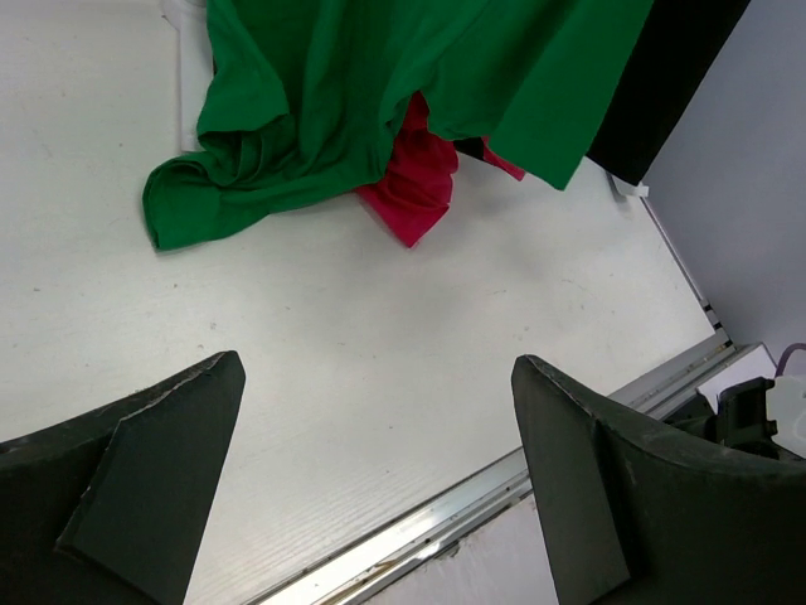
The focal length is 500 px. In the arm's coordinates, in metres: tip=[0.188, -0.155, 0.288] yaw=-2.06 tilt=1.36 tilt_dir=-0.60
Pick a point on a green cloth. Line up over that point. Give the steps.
Green cloth: pixel (317, 78)
Where the gripper would land: (226, 470)
Gap right in the picture ≈ 0.015 m
Gap up in the picture ≈ 0.324 m
Picture right, in the arm's axes = (cos(yaw), sin(yaw)) = (cos(-2.06), sin(-2.06)) = (-0.470, -0.883)
Picture up, in the arm's axes = (-sin(yaw), cos(yaw)) = (0.883, -0.470)
Move = gap right · picture right + gap up · picture up = 0.015 · (-0.470, -0.883) + 0.324 · (0.883, -0.470) = (0.279, -0.166) m
Goal = tip + move = (0.188, -0.155) + (0.279, -0.166) = (0.467, -0.321) m
Length of the move = √(0.279² + (-0.166)²) = 0.325 m
Lined up before moving (within 0.02 m)? 0.325 ≥ 0.02, so no
